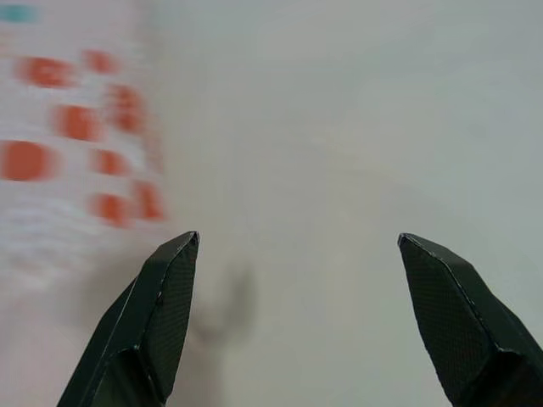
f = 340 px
[INFO] point (36, 87) z-depth: 22 centimetres.
[INFO] point (33, 163) observed depth: 20 centimetres.
[INFO] point (526, 371) distance from viewpoint: 6 centimetres.
[INFO] point (453, 373) z distance from camera: 8 centimetres.
